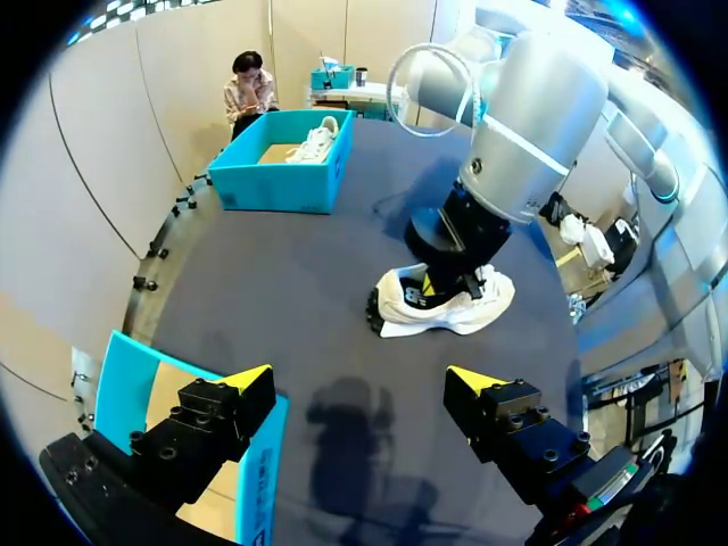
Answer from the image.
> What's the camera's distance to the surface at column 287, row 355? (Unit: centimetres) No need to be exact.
38cm.
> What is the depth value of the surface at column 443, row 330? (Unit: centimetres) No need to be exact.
The surface at column 443, row 330 sits about 42cm away.
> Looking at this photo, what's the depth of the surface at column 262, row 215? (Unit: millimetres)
The surface at column 262, row 215 sits about 548mm away.
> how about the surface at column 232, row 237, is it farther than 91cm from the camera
no
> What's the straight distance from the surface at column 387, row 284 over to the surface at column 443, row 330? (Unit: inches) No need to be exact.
It's about 6in.
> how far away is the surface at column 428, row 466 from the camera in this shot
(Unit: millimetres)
Maybe 288mm.
